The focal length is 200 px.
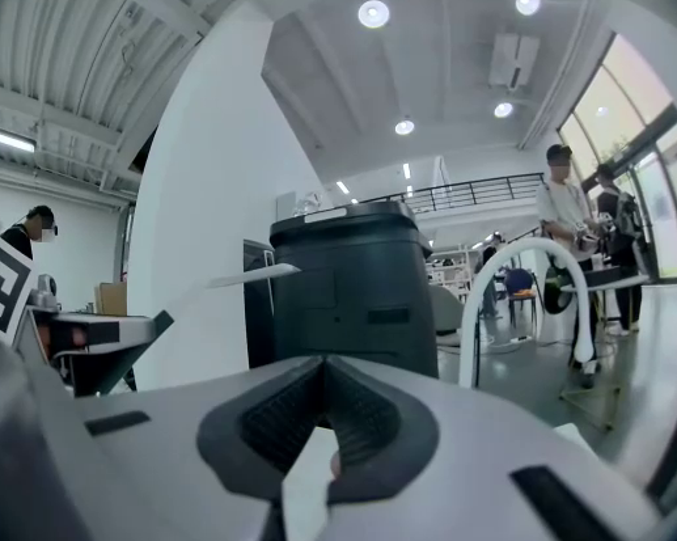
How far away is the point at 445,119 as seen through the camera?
13.869 ft

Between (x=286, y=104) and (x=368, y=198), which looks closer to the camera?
(x=286, y=104)

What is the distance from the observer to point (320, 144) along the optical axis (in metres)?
5.333

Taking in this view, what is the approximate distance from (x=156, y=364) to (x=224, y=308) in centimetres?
19.7

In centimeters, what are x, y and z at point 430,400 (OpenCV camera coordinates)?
(3.3, 4.7, 6.2)

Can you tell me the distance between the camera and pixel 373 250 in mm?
565

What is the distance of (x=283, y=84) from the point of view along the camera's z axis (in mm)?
3468

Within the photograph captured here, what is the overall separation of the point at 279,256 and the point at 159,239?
1.323 feet

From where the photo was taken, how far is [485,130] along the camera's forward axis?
4.251 m

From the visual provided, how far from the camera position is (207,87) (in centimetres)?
35.5

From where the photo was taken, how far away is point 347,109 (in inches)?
166.99

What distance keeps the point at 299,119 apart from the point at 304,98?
0.664m

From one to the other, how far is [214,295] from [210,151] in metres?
0.365

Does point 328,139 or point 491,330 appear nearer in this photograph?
point 491,330

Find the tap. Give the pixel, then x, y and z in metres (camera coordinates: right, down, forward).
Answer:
(479,284), at (0.158, 0.018, 0.197)

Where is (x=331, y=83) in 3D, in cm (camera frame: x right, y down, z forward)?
(-9.7, -440.5, 353.4)

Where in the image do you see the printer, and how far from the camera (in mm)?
[352, 286], 567 mm

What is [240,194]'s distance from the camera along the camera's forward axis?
0.498 metres

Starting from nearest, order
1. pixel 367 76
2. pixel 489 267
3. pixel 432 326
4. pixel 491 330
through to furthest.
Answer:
pixel 489 267, pixel 432 326, pixel 491 330, pixel 367 76
